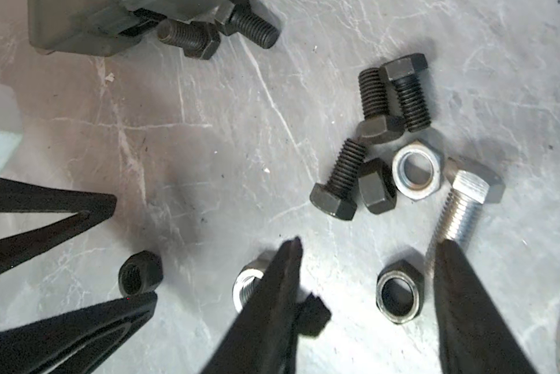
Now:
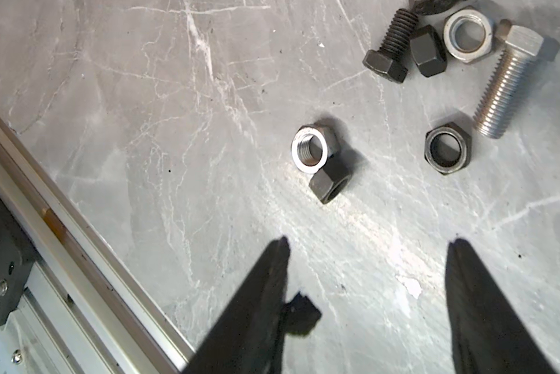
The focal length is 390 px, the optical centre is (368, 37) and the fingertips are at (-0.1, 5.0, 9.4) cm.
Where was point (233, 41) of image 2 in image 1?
[170, 162]
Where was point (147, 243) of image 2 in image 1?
out of view
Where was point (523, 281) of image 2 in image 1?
out of view
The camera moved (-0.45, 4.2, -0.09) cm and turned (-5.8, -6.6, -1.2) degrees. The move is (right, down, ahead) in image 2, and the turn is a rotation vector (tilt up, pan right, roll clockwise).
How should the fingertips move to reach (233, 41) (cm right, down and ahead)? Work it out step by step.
Match in image 1: (170, 162)
Lens distortion: small, but non-square pixels can throw off triangulation
Estimated depth ≈ 25.9 cm
Right of the camera = (x - centre x) × depth / focal length = (233 - 368) × 25.9 / 390 = -9.0 cm
Down from the camera = (y - centre y) × depth / focal length = (41 - 37) × 25.9 / 390 = 0.3 cm
From the fingertips = (right, down, depth) - fingertips = (-9.0, 0.3, 25.9) - (-0.1, 5.0, 9.4) = (-8.9, -4.7, 16.5) cm
Would closing now pinch that exact spot? no
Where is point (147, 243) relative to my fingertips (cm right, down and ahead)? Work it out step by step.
Match in image 1: out of view, so can't triangulate
Estimated depth ≈ 27.3 cm
Right of the camera ≈ -15.5 cm
Down from the camera ≈ 13.6 cm
From the fingertips = (right, down, depth) - fingertips = (-15.5, 13.6, 27.3) - (-0.1, 5.0, 9.4) = (-15.4, 8.6, 17.9) cm
Would closing now pinch that exact spot? no
